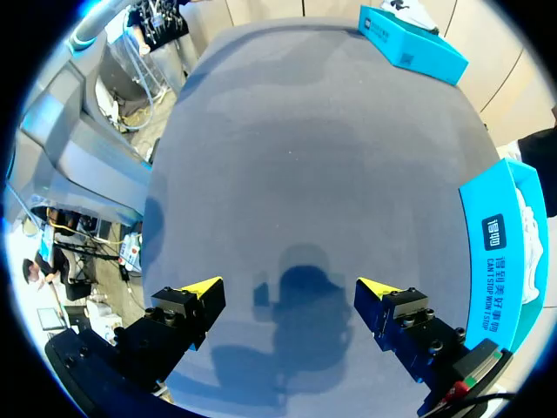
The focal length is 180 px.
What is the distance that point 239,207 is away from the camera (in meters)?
0.27

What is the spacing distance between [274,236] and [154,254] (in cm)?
23.6

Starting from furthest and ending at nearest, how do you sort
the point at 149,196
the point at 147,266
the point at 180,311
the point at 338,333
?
1. the point at 149,196
2. the point at 147,266
3. the point at 338,333
4. the point at 180,311

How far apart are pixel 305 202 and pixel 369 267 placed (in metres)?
0.13

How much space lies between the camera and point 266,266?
0.819 ft

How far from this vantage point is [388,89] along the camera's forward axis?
31.8cm

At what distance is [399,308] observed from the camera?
0.07 metres

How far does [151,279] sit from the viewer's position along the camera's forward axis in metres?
0.26

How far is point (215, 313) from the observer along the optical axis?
0.307 feet

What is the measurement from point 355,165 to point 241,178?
0.19 meters

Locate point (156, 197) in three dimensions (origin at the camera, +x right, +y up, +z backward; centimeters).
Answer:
(-27.0, 3.4, -29.6)

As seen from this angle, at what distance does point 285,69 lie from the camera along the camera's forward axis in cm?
35.6

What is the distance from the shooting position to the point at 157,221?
0.28m

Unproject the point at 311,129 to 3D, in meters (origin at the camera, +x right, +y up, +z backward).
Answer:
(0.037, 0.150, -0.299)

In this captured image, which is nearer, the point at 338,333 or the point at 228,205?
the point at 338,333

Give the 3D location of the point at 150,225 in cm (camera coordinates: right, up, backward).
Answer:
(-27.3, -2.1, -28.2)

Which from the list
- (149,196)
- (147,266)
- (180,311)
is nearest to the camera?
(180,311)

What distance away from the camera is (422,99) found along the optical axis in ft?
1.01

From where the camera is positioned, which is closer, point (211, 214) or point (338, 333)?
point (338, 333)

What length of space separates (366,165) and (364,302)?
23.2cm

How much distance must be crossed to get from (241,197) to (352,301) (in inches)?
8.95

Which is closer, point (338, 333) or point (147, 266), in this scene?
point (338, 333)

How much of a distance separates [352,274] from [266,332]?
0.15 m
